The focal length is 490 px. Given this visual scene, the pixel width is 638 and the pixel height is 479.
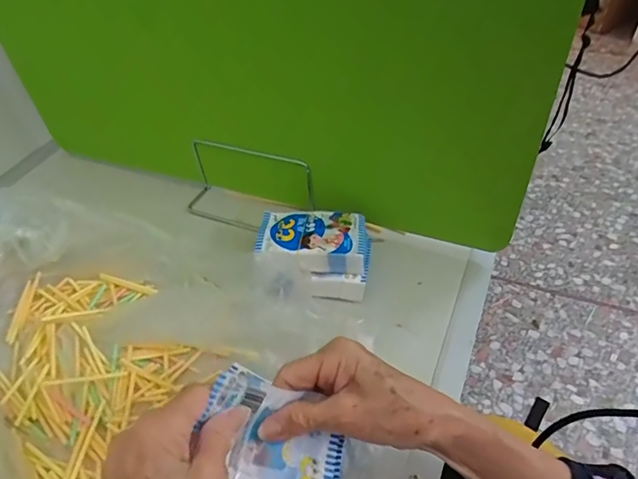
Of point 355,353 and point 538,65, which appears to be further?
point 355,353

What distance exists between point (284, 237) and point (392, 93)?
6.61 inches

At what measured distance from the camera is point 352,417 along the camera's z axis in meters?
0.303

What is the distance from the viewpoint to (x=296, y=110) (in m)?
0.549

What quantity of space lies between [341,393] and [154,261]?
0.859ft

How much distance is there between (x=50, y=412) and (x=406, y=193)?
38.4 centimetres

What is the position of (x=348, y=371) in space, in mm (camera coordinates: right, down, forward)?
(19, 85, 314)

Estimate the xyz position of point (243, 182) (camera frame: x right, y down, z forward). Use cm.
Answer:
(-8.8, -6.5, 56.5)

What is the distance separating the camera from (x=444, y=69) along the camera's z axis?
313mm

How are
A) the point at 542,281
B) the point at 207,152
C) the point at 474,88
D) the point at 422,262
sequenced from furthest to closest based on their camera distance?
1. the point at 542,281
2. the point at 207,152
3. the point at 422,262
4. the point at 474,88

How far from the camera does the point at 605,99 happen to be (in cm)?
158.4

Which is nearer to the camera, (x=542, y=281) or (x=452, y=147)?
(x=452, y=147)

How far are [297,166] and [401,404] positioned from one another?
289 millimetres

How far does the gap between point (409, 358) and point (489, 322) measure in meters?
0.663

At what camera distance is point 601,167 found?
1367 millimetres

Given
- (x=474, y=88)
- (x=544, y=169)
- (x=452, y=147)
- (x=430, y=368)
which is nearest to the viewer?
(x=474, y=88)

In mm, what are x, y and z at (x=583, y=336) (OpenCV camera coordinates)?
(548, 202, 1015)

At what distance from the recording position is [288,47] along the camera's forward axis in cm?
49.2

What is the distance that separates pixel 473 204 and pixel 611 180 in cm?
109.9

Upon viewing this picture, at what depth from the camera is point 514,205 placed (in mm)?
441

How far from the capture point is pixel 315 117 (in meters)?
0.532

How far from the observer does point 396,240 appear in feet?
1.729

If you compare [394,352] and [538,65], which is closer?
[538,65]
